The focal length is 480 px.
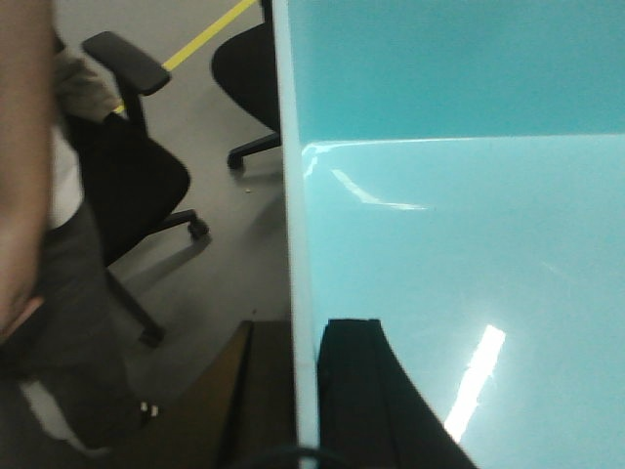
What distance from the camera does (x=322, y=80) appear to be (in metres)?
0.221

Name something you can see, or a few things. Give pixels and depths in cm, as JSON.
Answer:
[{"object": "blue bin", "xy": [469, 244], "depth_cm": 21.4}]

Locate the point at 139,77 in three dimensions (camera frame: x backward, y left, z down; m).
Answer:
(-0.899, 0.294, -0.249)

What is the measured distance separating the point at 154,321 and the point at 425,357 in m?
1.126

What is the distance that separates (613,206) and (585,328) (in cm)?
5.7

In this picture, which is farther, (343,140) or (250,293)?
(250,293)

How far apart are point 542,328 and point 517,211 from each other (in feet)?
0.167

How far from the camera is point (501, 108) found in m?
0.230

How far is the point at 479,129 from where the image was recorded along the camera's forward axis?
9.19 inches

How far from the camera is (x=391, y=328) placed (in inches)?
8.20

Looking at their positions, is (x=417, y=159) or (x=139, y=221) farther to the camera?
(x=139, y=221)

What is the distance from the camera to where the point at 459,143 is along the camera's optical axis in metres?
0.235

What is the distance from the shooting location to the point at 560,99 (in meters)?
0.228

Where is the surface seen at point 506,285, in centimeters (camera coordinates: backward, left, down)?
(-20.8, -8.9, 3.1)

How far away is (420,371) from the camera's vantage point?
201 millimetres

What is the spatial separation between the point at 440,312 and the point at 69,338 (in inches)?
23.75

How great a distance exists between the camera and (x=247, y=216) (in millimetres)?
1416
